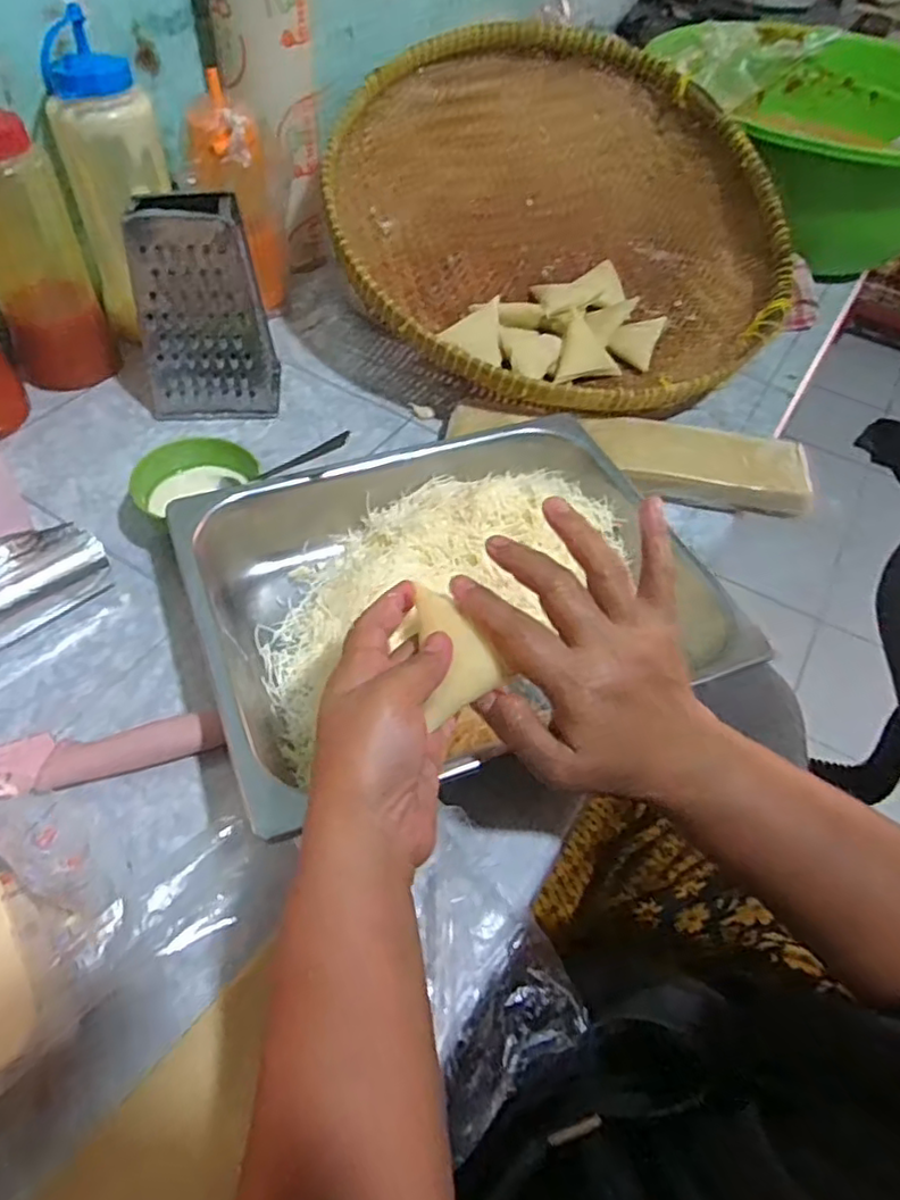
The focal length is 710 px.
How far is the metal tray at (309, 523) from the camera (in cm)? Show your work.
Edges: (246, 821), (761, 632)
Real size ≈ 36.5 cm
Size in pixels = √((761 - 246)² + (821 - 632)²) = 549 px
Depth = focal length · real size / size in pixels = 710 · 36.5 / 549 = 47.2 cm
